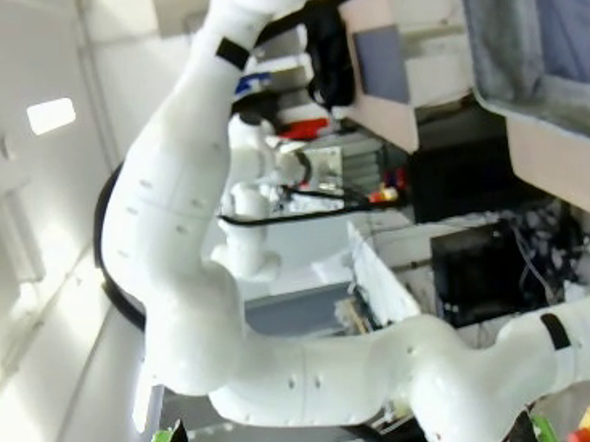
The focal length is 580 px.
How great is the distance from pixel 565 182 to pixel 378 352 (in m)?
0.32

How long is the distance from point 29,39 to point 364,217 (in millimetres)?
3061

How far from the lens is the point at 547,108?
2.071 feet

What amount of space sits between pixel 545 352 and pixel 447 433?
0.17 meters

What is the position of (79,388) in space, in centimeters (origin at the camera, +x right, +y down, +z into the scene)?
(-129.0, 97.4, 325.6)

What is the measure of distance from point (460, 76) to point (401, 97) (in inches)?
35.46

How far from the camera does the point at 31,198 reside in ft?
11.11

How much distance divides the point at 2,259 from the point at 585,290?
275.2 cm

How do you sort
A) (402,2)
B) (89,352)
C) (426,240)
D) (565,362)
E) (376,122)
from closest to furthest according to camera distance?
1. (565,362)
2. (402,2)
3. (376,122)
4. (426,240)
5. (89,352)

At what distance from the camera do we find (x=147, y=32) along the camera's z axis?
222.56 inches

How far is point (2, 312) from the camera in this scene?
8.536ft

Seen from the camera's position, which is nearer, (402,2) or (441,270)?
(402,2)

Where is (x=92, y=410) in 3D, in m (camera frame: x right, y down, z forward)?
(-1.254, 1.146, 3.353)

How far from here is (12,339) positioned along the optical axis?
8.586ft

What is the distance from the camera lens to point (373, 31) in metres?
1.84

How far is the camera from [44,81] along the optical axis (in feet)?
13.84

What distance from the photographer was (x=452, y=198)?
1.81 m

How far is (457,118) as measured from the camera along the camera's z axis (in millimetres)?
2049

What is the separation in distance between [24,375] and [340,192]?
176.1cm

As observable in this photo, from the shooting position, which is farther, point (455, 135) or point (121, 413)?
point (121, 413)

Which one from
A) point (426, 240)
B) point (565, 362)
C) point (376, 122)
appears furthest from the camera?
point (426, 240)

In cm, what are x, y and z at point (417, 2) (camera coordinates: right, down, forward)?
(38.0, -69.5, 175.2)

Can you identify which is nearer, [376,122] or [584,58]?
[584,58]
